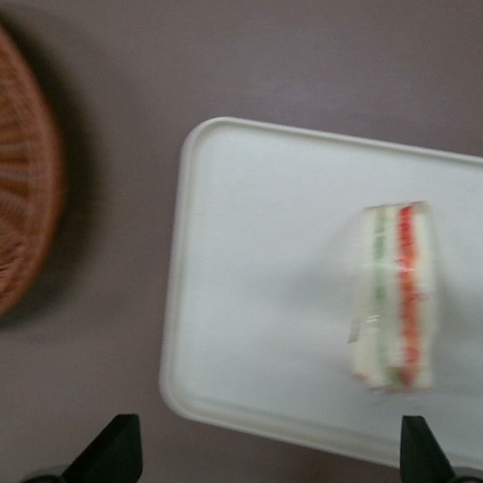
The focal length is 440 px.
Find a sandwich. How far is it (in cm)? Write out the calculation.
Pixel: (398, 296)
Edges: (389, 388), (403, 204)
Span in the image = sqrt((403 - 389)^2 + (388 - 204)^2) = 185 px
Physical span: about 14.4 cm
Depth = focal length * physical span / span in the image = 440 * 14.4 / 185 = 34.2 cm
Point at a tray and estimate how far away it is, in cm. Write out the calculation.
Pixel: (260, 228)
Edges: (385, 464), (435, 151)
Span in the image = sqrt((435 - 385)^2 + (464 - 151)^2) = 317 px
Physical span: about 27.1 cm
Depth = focal length * physical span / span in the image = 440 * 27.1 / 317 = 37.6 cm
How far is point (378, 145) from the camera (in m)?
0.339
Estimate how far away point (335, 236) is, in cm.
36.1
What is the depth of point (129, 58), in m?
0.356
